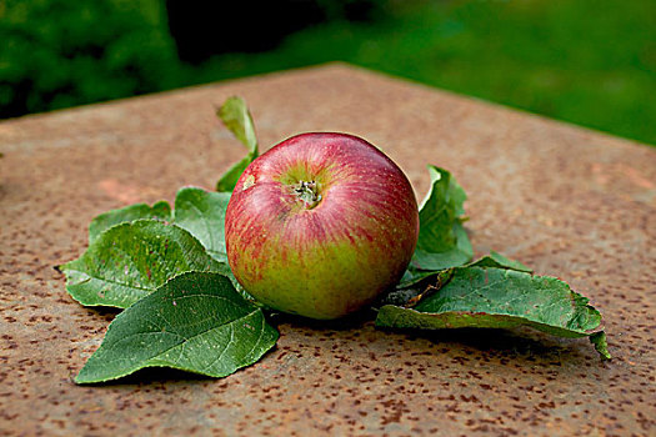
The green leaf near (499, 305): more than 0.3 meters from the lens or not?
[A] Yes
[B] No
A

how far the green leaf near (499, 305) from the red apple near (320, 226)
[A] 0.045 meters
[B] 0.075 meters
B

What distance is there between point (118, 236) and point (38, 301)?
[A] 0.044 meters
[B] 0.062 meters
A

Could you estimate how far the red apple near (320, 226) is from the camera?
[A] 1.800 meters
[B] 0.427 meters
[C] 0.877 meters
[D] 3.695 meters
B

How far is point (118, 236) from me, looking through this camera?
[A] 0.339 meters
[B] 0.477 meters
B

Give me the depth of point (416, 367).
[A] 0.305 meters
[B] 0.215 meters
[C] 0.433 meters
C

